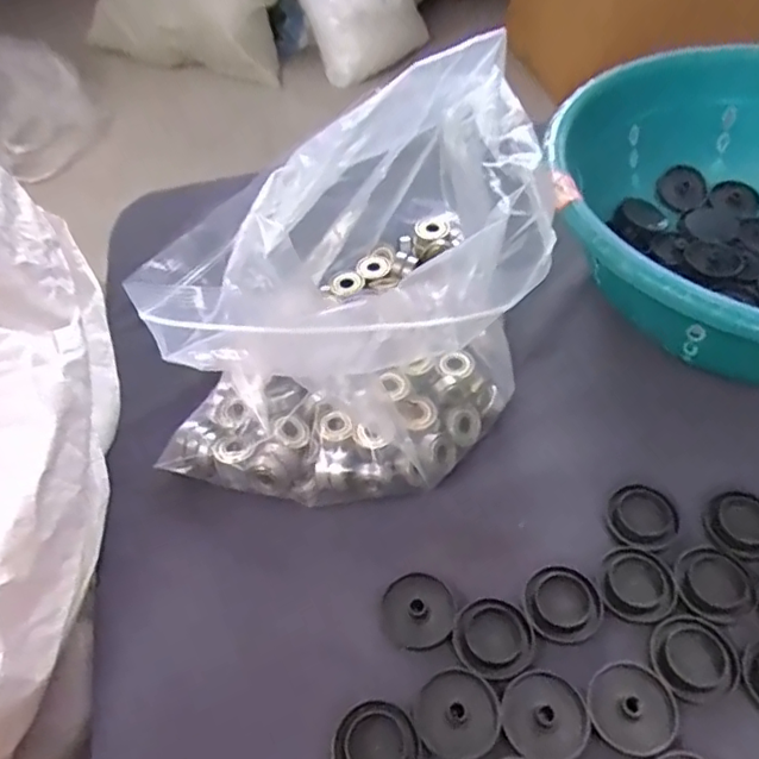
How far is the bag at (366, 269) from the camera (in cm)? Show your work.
Edge pixels: (156, 467), (552, 182)
Actual size ≈ 23.7 cm
Size in pixels = √((552 - 156)² + (467 - 182)²) = 488 px
Focal length ≈ 660 px
Depth = focal length × actual size / size in pixels = 660 × 23.7 / 488 = 32.1 cm
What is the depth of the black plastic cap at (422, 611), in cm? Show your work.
Edge pixels: (417, 572), (417, 650)
Actual size ≈ 3.4 cm
Size in pixels = 650 - 572 = 78 px
Depth = focal length × actual size / size in pixels = 660 × 3.4 / 78 = 28.8 cm
